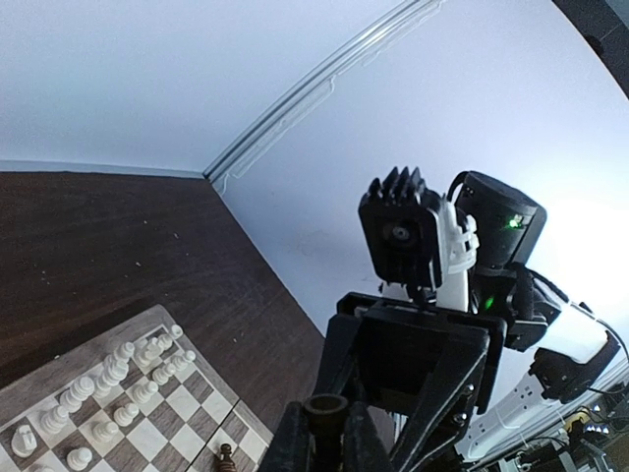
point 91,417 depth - 19.4 cm
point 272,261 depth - 75.3 cm
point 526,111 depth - 59.6 cm
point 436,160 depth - 65.9 cm
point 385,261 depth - 14.5 cm
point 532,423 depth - 64.7 cm
